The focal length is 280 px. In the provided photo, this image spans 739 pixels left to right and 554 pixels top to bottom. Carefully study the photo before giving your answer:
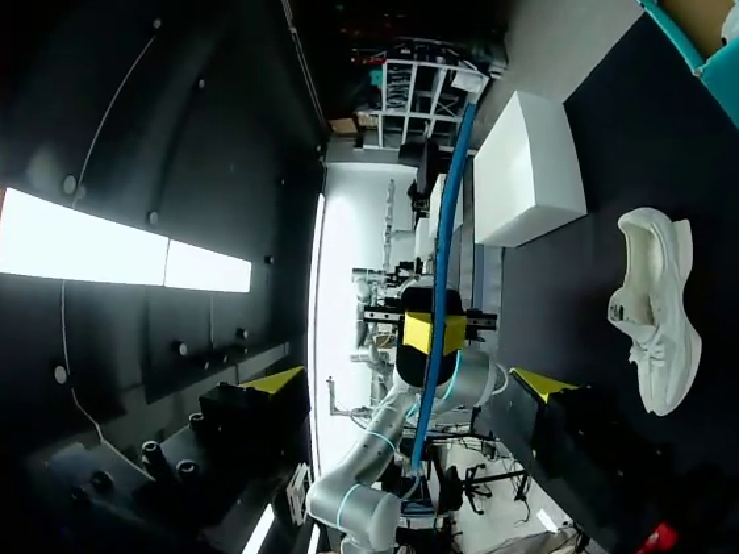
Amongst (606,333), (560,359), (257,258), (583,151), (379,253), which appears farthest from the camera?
(379,253)

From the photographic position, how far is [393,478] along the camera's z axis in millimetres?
3913

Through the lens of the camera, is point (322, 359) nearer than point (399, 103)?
No

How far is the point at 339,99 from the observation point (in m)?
3.169

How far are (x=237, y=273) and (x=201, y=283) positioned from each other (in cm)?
52.7

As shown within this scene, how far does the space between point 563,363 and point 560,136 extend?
1.725 feet

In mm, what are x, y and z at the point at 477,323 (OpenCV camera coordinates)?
(109, 47, 262)

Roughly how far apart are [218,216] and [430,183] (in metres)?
2.796

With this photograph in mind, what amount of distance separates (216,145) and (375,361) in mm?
3080

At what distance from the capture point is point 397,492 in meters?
3.582

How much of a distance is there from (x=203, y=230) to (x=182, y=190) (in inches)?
24.93

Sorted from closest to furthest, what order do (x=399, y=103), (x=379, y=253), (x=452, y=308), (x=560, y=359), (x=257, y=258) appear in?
(x=452, y=308) → (x=560, y=359) → (x=399, y=103) → (x=257, y=258) → (x=379, y=253)

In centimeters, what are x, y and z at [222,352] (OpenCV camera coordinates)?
(-199.9, 99.1, 325.4)

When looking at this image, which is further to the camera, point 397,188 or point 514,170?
point 397,188

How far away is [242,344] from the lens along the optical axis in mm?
3890

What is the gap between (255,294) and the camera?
4432 millimetres

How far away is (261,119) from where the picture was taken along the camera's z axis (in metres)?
3.635

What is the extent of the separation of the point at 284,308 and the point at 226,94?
12.402 feet

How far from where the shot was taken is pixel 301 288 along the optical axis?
5.062 m

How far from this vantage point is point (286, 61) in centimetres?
286.6

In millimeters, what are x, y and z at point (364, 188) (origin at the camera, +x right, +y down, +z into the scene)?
(-115, -1673, 5094)

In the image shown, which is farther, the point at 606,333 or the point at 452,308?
the point at 606,333

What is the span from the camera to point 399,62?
2.497 m
